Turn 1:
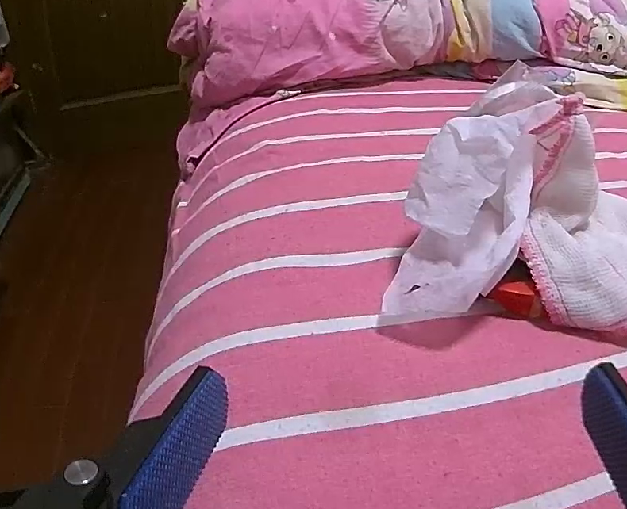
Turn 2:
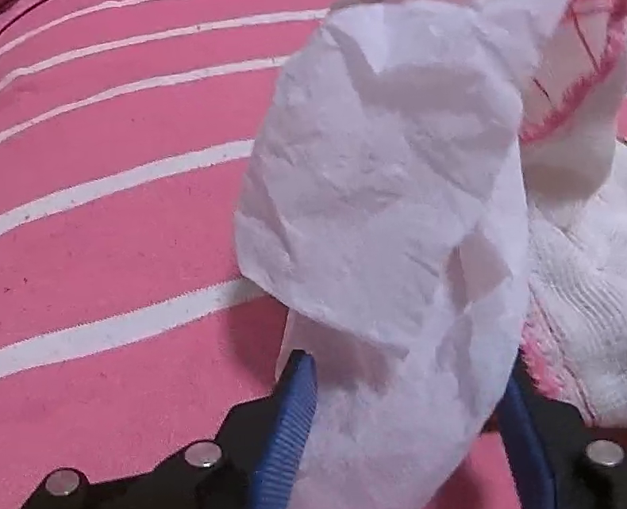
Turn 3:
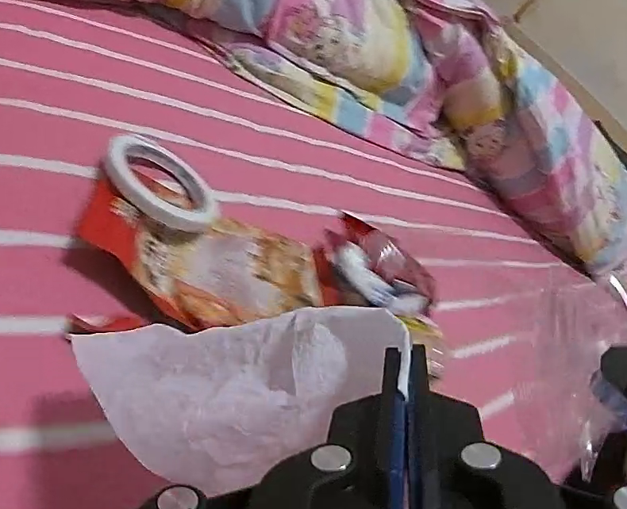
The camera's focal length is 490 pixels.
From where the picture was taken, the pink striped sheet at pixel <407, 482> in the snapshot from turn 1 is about 20.4 cm away.
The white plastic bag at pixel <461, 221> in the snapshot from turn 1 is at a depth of 26.3 cm.
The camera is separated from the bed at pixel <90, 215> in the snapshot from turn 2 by 18.5 cm.
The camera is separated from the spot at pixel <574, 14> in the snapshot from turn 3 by 173.4 cm.
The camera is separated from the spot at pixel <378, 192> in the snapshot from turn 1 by 39.7 cm.
